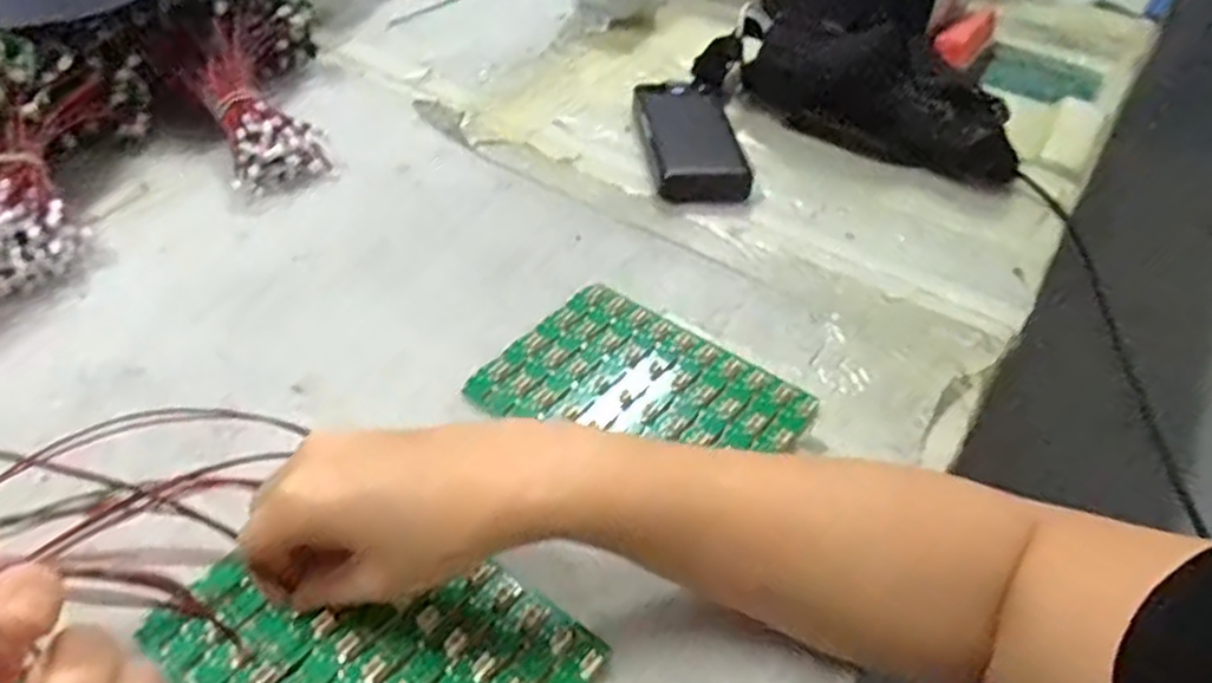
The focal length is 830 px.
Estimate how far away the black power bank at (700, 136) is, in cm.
66.7
